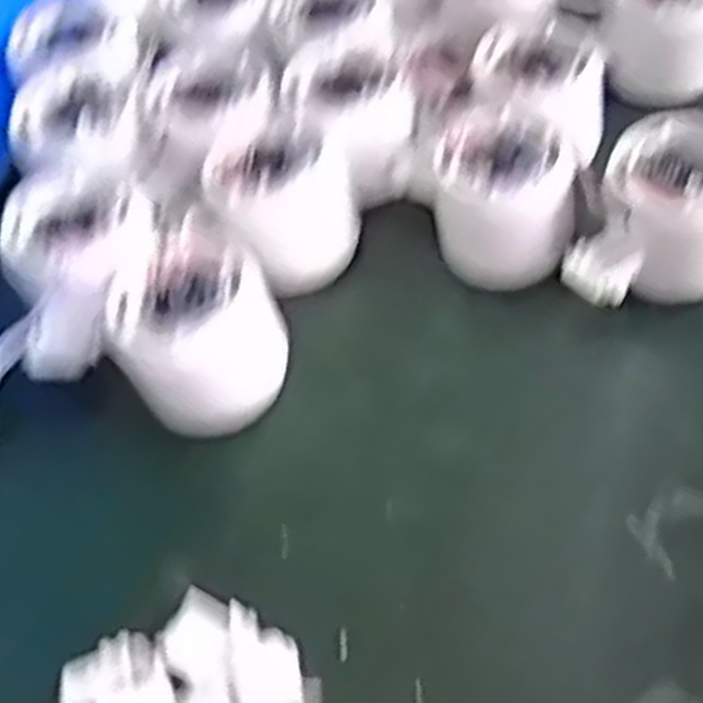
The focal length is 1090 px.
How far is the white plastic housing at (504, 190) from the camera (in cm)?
46.5
